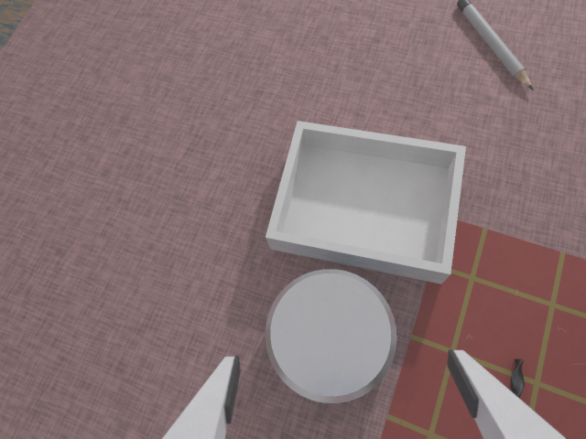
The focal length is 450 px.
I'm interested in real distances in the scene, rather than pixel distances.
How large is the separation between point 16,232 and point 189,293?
0.16 meters

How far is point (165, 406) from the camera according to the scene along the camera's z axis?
12.27 inches

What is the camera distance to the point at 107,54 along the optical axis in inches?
17.18

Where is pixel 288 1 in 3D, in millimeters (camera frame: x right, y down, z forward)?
(-4, -215, 440)

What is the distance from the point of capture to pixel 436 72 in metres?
0.39

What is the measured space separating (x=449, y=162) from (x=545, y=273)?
0.11 m

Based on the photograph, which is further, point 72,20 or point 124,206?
point 72,20

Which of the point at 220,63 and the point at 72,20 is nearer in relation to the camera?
the point at 220,63

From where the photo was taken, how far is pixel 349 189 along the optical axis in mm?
356

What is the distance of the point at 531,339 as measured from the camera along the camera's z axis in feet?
1.00

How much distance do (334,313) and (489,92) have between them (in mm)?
237

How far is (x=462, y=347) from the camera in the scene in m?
0.31

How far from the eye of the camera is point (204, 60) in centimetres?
42.2

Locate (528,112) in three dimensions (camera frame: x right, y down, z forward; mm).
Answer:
(195, -89, 370)

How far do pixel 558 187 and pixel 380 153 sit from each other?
13.8 cm

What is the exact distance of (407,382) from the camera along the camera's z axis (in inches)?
11.91

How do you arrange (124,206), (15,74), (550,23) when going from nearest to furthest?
(124,206) < (550,23) < (15,74)
